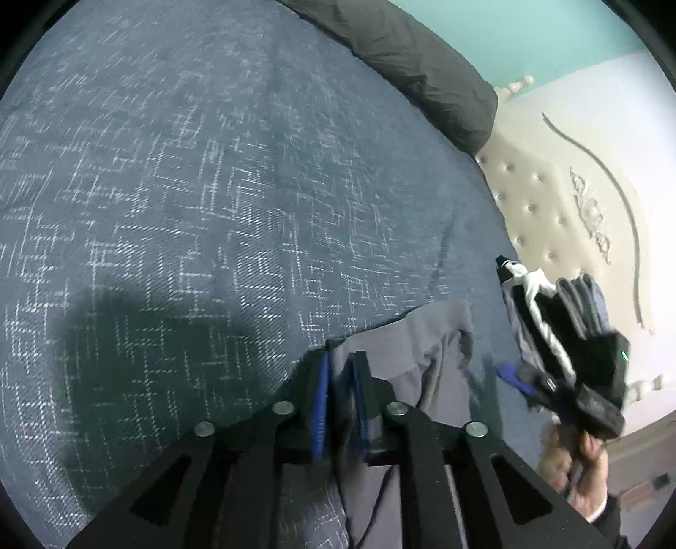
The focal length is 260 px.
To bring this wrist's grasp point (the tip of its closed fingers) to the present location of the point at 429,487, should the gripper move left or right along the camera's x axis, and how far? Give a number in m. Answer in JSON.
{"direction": "right", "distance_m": 0.022}

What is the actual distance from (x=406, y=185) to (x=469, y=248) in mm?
199

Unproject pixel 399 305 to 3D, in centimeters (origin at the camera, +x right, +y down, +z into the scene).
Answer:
(4.8, 1.3, 20.0)

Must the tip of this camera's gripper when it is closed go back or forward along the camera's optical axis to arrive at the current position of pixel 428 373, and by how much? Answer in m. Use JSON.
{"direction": "forward", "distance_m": 0.062}

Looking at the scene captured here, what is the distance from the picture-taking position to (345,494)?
109 millimetres

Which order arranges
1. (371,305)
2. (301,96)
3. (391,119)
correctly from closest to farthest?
(371,305) → (301,96) → (391,119)

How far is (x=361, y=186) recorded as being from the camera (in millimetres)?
221

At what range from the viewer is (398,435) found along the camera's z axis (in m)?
0.071

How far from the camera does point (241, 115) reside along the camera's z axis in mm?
145

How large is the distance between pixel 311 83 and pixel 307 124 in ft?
0.348

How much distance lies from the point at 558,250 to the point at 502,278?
0.410 metres

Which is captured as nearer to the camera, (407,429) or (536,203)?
(407,429)

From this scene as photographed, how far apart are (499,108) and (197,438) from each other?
1.426 meters

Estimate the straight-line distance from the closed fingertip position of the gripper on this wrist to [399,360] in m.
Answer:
0.063

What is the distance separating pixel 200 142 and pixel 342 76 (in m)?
0.348

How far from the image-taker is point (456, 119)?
66.9 cm

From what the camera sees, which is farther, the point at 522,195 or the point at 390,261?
the point at 522,195

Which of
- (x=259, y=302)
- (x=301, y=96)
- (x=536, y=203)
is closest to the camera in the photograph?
(x=259, y=302)

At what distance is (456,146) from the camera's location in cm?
80.1

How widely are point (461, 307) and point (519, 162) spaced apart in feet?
3.194

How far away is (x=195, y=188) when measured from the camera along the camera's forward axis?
0.355ft

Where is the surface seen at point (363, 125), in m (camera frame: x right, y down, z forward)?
(0.033, -0.210, 0.287)

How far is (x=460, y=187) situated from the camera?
1.910ft

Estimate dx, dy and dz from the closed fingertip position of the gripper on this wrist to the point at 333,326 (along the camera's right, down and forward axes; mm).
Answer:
(-2, -14, 16)

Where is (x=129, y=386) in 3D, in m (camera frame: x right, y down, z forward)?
(-0.073, 0.034, 0.066)

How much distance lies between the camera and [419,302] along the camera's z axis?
224 mm

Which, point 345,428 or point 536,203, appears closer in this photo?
point 345,428
